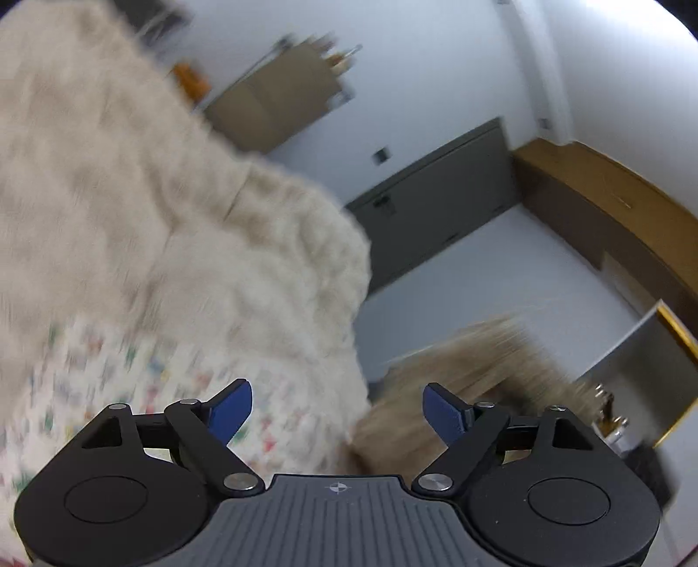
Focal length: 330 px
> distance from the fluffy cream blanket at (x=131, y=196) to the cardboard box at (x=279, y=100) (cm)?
It comes to 116.9 cm.
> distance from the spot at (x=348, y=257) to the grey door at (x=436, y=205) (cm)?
It comes to 173.1 cm.
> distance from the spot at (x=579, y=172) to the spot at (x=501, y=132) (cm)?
It comes to 65.1 cm.
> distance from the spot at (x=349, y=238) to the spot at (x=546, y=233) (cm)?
It comes to 207.2 cm.
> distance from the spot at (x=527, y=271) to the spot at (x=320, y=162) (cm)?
It comes to 158.3 cm.
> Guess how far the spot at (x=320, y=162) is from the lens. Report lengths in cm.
The spot at (x=320, y=162) sits about 187.9 cm away.
